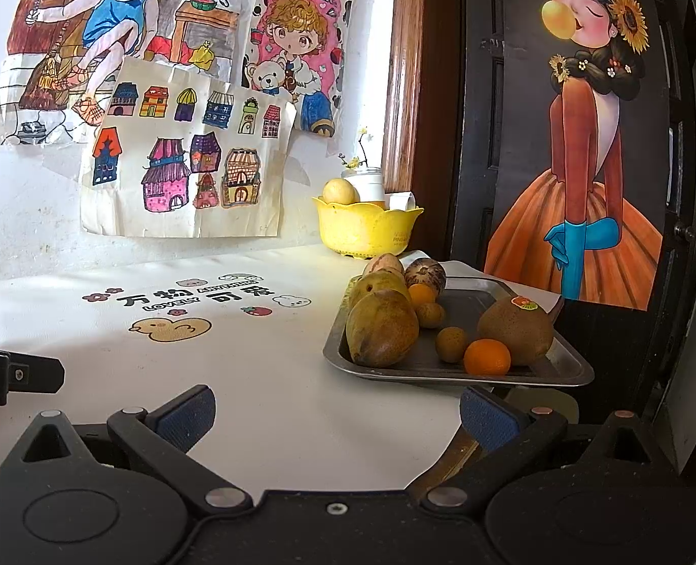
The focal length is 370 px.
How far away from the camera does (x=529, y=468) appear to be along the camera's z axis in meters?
0.062

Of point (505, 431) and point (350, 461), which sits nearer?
point (505, 431)

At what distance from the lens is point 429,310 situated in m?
0.352

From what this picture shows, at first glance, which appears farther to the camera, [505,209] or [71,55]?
[505,209]

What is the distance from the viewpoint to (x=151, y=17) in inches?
15.67

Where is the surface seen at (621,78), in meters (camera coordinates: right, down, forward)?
(0.815, -0.614, 0.782)

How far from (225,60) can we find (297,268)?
0.369 meters

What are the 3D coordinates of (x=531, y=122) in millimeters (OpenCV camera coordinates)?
(490, -429, 864)

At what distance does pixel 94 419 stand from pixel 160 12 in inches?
21.84

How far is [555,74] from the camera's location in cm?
82.0

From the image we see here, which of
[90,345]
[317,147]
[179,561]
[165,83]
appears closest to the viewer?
[179,561]

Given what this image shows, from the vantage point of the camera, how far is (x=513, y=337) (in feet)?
0.851

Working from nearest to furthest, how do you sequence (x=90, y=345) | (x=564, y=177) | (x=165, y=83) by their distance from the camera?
(x=90, y=345), (x=165, y=83), (x=564, y=177)

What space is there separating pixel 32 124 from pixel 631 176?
1.334 metres

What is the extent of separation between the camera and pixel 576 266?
0.930 metres

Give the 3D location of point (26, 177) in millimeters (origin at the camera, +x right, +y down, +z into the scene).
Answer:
(-406, -140, 337)

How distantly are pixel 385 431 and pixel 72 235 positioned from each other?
470 millimetres

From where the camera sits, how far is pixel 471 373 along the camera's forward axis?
24.9 cm

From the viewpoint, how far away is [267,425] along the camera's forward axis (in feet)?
0.616

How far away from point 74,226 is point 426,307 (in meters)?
0.455

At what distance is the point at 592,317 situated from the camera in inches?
37.62

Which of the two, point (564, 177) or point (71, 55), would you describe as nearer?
point (71, 55)

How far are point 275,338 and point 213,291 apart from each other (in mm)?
145
